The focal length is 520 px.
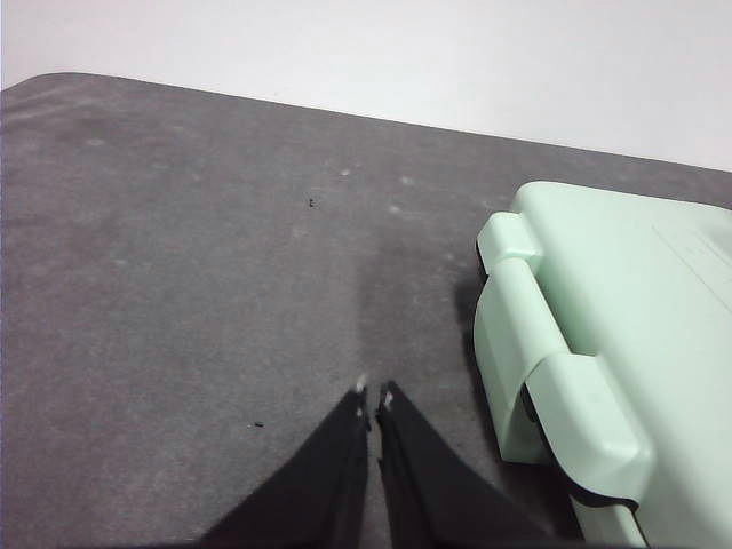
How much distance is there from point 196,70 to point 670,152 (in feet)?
2.136

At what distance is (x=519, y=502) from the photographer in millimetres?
240

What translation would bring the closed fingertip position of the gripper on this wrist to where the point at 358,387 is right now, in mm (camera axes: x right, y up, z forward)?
(-10, -30, 154)

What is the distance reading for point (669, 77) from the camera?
0.670 m

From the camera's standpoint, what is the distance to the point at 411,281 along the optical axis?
379mm

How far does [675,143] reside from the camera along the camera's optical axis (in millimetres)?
725

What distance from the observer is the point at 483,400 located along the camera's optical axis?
0.291 m

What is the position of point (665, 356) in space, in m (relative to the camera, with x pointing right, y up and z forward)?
(0.113, -0.032, 0.203)

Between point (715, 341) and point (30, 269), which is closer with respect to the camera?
point (715, 341)

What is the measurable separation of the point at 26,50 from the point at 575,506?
76.4 cm

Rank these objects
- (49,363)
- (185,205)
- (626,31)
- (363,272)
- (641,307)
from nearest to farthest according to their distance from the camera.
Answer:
(641,307)
(49,363)
(363,272)
(185,205)
(626,31)

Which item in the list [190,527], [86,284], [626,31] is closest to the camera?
[190,527]

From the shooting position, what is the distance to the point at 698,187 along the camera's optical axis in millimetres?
660

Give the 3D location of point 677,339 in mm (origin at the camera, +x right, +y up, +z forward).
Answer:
(124, -26, 214)

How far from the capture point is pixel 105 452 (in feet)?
0.755

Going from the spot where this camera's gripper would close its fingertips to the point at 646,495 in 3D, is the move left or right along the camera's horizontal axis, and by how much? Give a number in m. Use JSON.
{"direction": "right", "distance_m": 0.089}

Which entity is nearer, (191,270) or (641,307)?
(641,307)

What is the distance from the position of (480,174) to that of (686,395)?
0.427 m

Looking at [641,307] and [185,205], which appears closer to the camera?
[641,307]

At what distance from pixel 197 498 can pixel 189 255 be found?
0.616 ft

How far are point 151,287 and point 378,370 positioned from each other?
6.01 inches

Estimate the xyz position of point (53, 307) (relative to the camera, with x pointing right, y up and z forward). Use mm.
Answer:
(-184, -18, 300)

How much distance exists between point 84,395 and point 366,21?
53.9 centimetres

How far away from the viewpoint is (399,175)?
54.4 cm

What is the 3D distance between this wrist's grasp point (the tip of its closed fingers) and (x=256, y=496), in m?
0.050

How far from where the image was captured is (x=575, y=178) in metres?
0.616

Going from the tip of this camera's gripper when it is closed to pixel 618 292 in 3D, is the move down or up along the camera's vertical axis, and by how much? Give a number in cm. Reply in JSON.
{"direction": "up", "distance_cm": 2.2}
